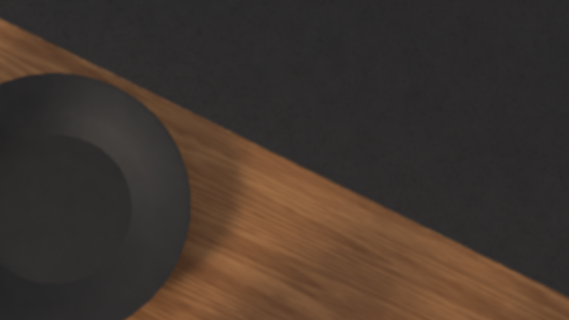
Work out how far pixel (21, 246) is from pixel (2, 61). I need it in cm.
13.3 cm
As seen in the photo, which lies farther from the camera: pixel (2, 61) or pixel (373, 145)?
pixel (373, 145)
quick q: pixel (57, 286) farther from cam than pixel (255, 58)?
no
